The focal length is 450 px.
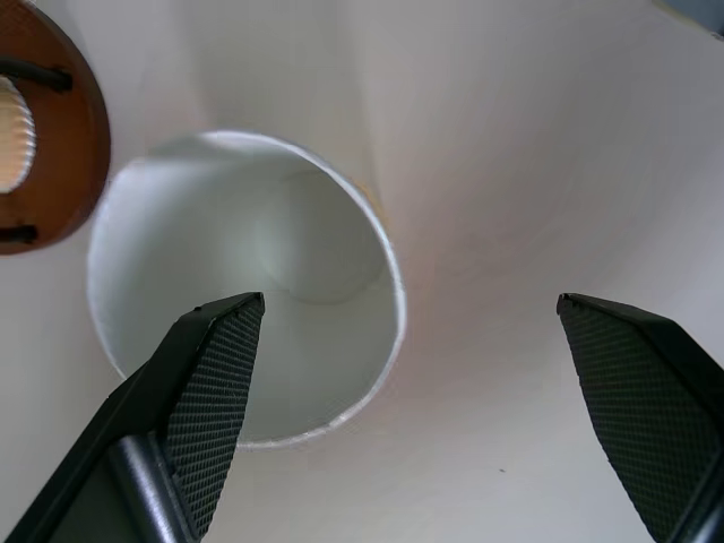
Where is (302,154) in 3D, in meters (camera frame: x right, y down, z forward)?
(-0.013, -0.027, 0.099)

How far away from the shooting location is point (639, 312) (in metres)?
0.08

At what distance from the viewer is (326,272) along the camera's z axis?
17.9 centimetres

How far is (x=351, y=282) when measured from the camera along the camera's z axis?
0.588ft

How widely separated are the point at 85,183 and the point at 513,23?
17.2cm

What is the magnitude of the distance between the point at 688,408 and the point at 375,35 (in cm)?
15.0

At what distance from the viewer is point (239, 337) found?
3.47 inches

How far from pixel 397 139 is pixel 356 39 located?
0.04 meters

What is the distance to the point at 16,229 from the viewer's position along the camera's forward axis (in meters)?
0.18

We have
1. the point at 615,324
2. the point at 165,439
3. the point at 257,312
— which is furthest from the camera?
the point at 257,312

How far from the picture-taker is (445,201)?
6.76 inches

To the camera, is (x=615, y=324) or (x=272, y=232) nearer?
(x=615, y=324)

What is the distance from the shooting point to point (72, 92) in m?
0.17

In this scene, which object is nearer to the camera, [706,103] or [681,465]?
[681,465]

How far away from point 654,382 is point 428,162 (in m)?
0.12

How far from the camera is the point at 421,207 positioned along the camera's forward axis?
17.3 centimetres

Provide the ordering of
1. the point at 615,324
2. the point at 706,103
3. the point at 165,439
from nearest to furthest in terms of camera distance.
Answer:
the point at 165,439 → the point at 615,324 → the point at 706,103

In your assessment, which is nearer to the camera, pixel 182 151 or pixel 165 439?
pixel 165 439

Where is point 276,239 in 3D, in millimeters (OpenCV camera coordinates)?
(-33, -14, 174)

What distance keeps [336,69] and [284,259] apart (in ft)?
0.24

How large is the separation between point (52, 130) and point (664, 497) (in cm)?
21.9

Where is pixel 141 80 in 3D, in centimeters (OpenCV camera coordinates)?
(-8.7, -7.7, 17.3)

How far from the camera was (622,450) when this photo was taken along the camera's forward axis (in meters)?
0.08
